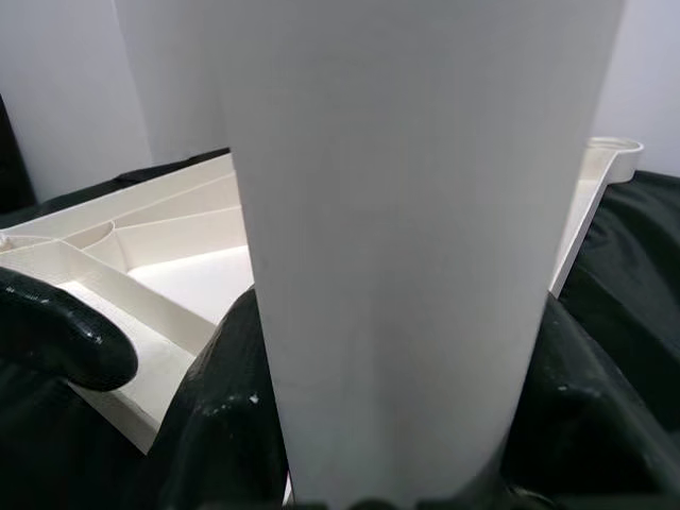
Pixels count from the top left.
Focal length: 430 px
Does the spot at <311, 461> lie beyond 13 centimetres of the camera? Answer yes or no.
No
Say the depth of the spot at <349, 495>. (Unit: centimetres) Round it. Spell it out.
Six centimetres
Which is more close to camera, the spot at <73, 227> or the spot at <492, 490>?
The spot at <492, 490>
What distance separates the spot at <238, 315> from the camera? (Unit: centimetres) Round it. Spell it out.
Seven centimetres
I want to know how far the spot at <452, 344> is from the camera. (Unit: centimetres) Round it. Spell it out.
Five centimetres
distance camera the spot at <386, 409>
(Unit: centimetres) Round it. Spell it out.
Six centimetres
Judging from the image, how far is the spot at <238, 315> from the spot at <73, 227>? (Unit: centimetres) Round it. Spell it out.
Twenty-nine centimetres
